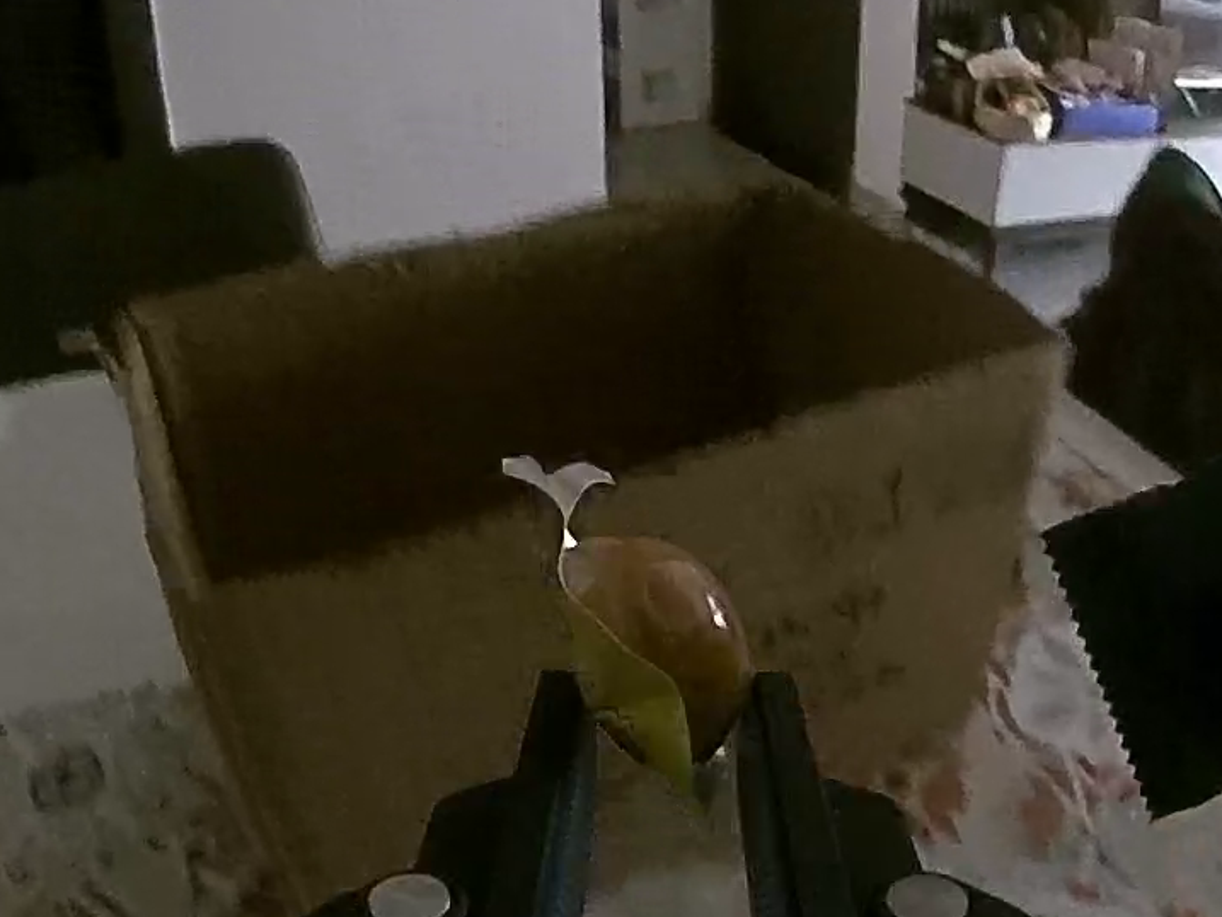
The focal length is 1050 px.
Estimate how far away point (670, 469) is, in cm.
21.4
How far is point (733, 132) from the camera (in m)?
3.475
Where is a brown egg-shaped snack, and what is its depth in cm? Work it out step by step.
Location: (662, 605)
Edges: (635, 654), (722, 590)
Size in the image = √((722 - 635)² + (654 - 590)²) = 108 px
Physical size ≈ 1.2 cm
Depth = focal length · physical size / size in the image = 1050 · 1.2 / 108 = 11.7 cm
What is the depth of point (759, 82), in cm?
321.5
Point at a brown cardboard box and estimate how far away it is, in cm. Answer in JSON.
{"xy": [757, 375], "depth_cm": 40.3}
